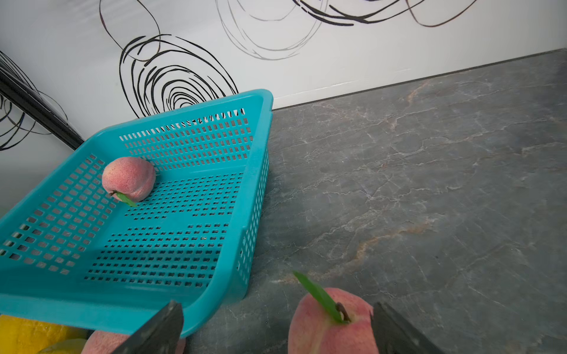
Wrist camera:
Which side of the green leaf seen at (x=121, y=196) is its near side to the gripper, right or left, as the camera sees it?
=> right
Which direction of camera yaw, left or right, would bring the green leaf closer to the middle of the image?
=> left
